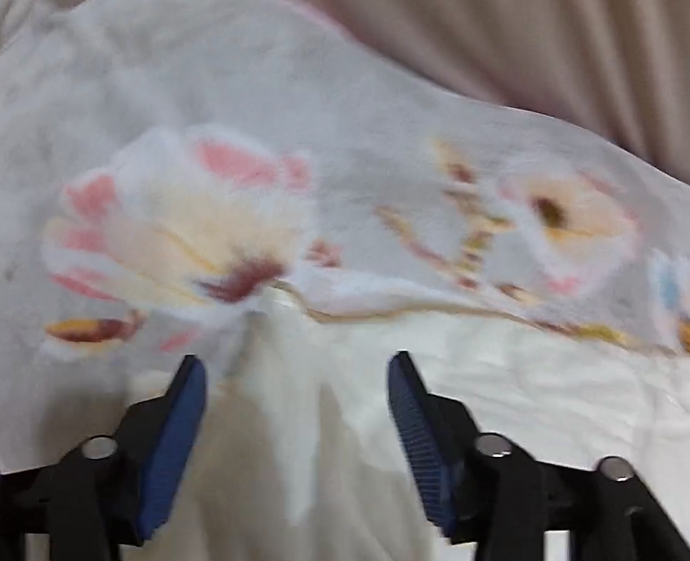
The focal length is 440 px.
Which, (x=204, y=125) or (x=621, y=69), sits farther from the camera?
(x=621, y=69)

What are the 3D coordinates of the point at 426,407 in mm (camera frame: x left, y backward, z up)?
(-19, -96, -29)

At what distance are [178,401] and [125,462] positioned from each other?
23mm

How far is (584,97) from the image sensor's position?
453 mm

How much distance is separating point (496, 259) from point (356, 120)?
0.185 m

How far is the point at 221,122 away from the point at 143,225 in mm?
119

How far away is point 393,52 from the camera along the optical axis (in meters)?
0.448

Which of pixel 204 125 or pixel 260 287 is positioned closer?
pixel 260 287

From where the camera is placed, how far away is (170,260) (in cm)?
26.6

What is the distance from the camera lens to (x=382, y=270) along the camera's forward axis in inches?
12.27

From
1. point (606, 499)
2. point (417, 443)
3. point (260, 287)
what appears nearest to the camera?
point (606, 499)

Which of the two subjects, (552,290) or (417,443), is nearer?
(417,443)

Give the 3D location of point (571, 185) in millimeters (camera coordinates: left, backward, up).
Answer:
(-244, -417, 96)

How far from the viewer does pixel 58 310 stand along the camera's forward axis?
8.68 inches

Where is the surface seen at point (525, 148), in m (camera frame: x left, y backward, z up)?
(-0.206, -0.450, 0.144)

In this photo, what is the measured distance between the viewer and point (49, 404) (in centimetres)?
18.5

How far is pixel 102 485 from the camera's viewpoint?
0.209 ft

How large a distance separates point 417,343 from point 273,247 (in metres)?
0.117

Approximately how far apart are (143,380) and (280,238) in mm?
138

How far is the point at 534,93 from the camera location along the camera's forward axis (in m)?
0.463

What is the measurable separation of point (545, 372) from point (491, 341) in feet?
0.157

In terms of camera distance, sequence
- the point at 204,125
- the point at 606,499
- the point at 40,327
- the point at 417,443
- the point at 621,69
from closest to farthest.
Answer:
the point at 606,499
the point at 417,443
the point at 40,327
the point at 204,125
the point at 621,69

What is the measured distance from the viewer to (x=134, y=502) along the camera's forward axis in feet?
0.210
